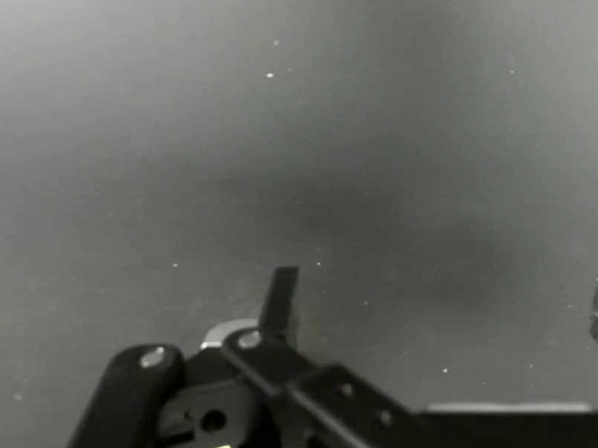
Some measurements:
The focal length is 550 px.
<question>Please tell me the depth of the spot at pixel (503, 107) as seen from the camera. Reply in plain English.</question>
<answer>Close to 22.3 cm.</answer>
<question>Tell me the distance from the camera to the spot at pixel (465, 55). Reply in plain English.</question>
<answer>It's about 21.9 cm away.</answer>
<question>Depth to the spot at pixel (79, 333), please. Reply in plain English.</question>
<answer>That's 27.2 cm.</answer>
